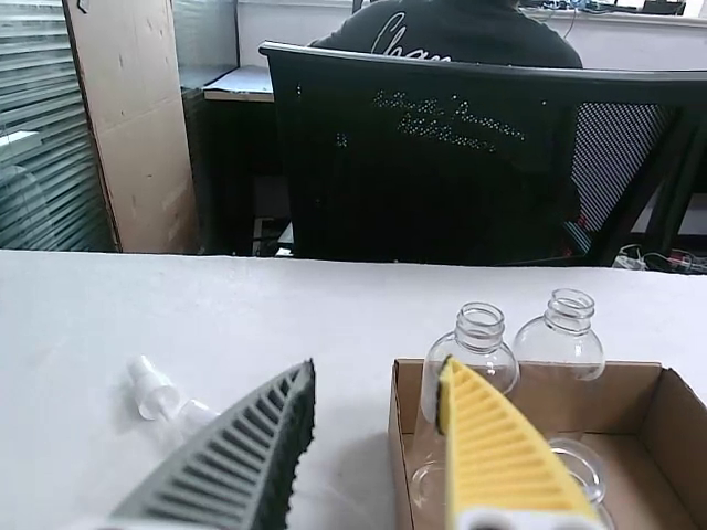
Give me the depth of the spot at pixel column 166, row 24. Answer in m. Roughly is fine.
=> 1.49
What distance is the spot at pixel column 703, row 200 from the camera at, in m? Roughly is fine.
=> 2.25
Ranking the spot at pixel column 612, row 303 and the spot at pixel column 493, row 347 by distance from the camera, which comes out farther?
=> spot at pixel column 612, row 303
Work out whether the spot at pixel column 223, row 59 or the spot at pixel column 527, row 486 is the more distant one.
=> spot at pixel column 223, row 59
